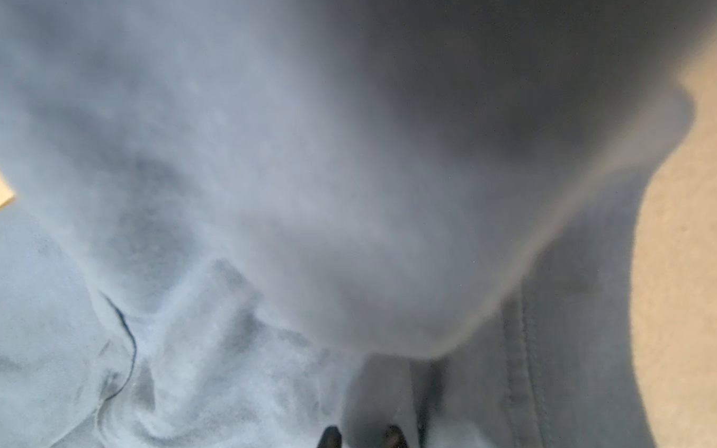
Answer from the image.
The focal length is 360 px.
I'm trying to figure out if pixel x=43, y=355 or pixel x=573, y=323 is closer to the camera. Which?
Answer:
Pixel x=573, y=323.
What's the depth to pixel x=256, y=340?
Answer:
~4.8 inches.
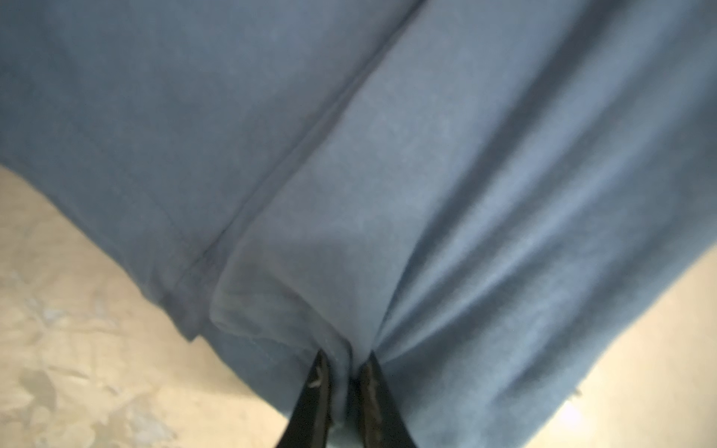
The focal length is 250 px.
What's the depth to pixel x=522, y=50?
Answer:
~3.0 inches.
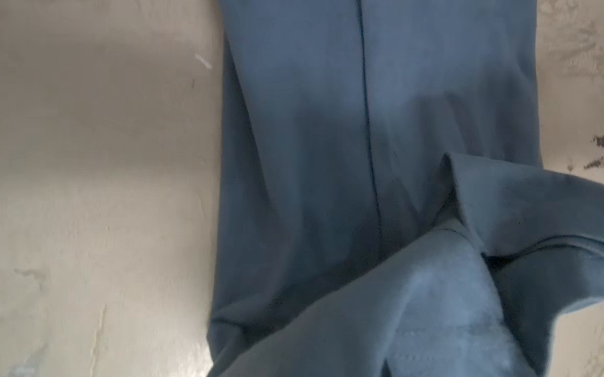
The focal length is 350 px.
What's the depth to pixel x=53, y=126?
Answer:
~7.0 inches.
